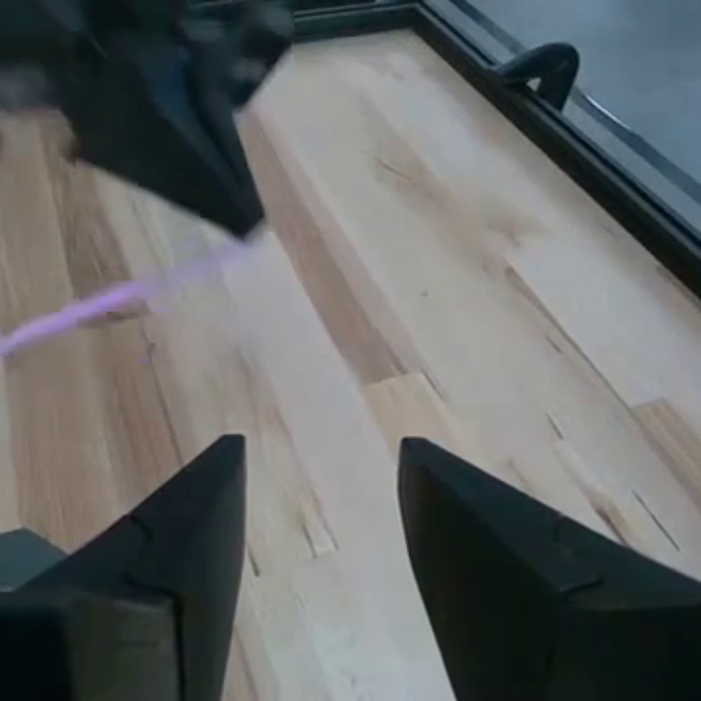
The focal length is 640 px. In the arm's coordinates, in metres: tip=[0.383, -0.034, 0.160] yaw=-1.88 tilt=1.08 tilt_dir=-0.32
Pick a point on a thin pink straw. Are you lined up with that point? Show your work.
Thin pink straw: at (30, 333)
Going straight down, the gripper lands at: (283, 699)
Gap right in the image ≈ -0.134 m
Gap up in the image ≈ 0.179 m
Image right, in the arm's axes = (cos(yaw), sin(yaw)) = (cos(-1.88), sin(-1.88)) = (-0.304, -0.953)
Image up, in the arm's axes = (-sin(yaw), cos(yaw)) = (0.953, -0.304)
Move = gap right × image right + gap up × image up = -0.134 × (-0.304, -0.953) + 0.179 × (0.953, -0.304) = (0.211, 0.073) m
Goal = tip + move = (0.383, -0.034) + (0.211, 0.073) = (0.594, 0.039) m
Length of the move = √(0.211² + 0.073²) = 0.223 m
Lined up (within 0.02 m)? 0.223 ≥ 0.02, so no
